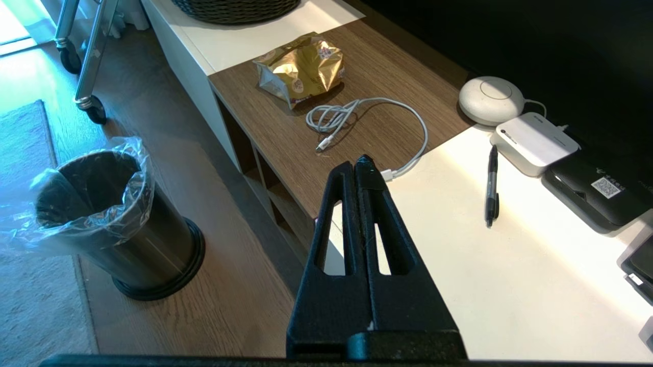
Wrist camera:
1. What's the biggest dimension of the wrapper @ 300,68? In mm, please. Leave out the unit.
150
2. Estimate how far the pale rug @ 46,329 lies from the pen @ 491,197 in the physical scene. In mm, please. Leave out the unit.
965
